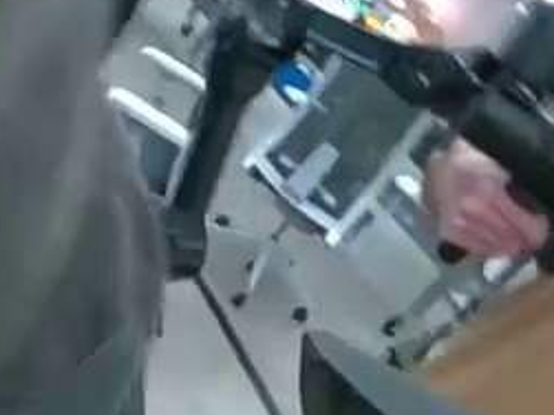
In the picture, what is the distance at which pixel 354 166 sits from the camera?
293.2 centimetres

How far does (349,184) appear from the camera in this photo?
9.605 ft

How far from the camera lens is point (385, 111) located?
2.95m

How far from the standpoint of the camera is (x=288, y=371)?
9.242 ft

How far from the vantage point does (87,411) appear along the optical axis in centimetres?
7.4

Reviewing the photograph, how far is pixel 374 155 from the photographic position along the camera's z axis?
292.3cm

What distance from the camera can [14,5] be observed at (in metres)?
0.22

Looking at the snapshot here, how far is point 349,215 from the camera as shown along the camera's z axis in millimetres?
2945
